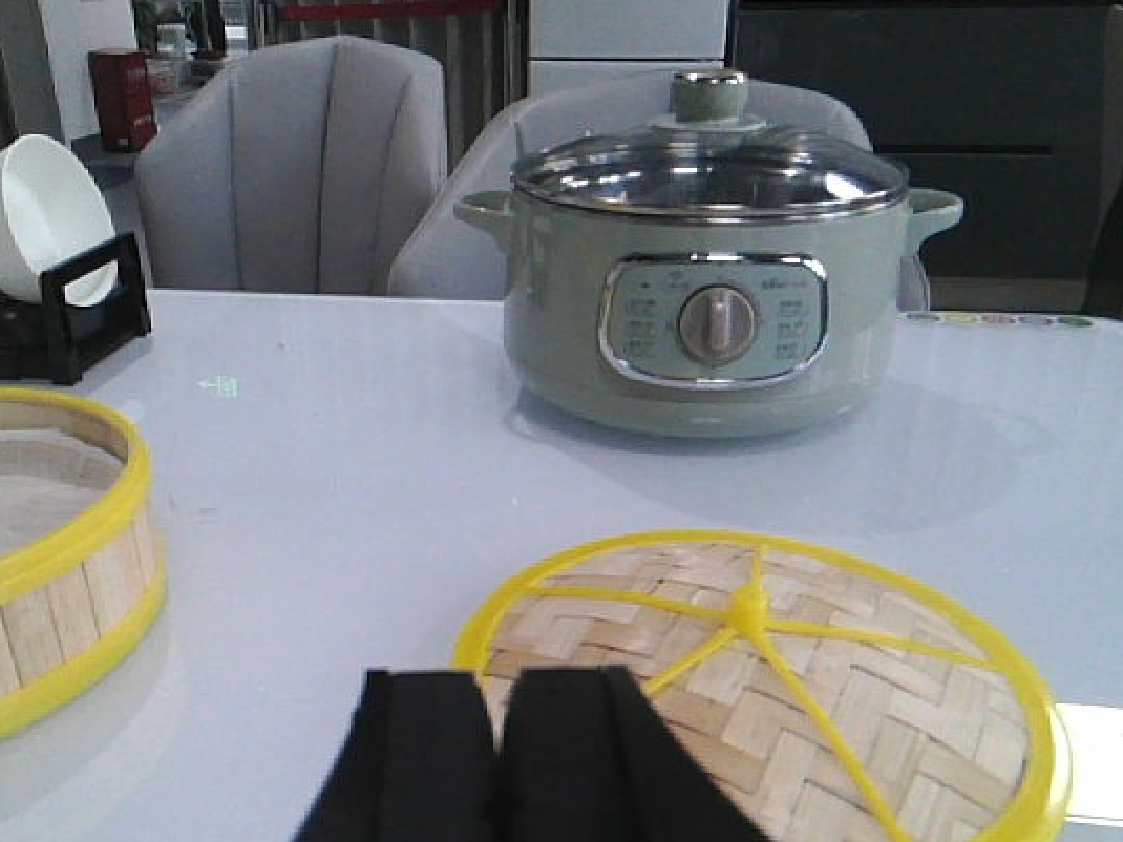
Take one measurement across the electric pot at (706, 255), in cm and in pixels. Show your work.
Physical size ≈ 20.7 cm
Edge pixels: (596, 420), (765, 122)
Size in the image = √((765 - 596)² + (420 - 122)²) = 343 px
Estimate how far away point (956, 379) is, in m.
0.712
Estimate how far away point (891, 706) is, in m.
0.349
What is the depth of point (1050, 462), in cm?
59.2
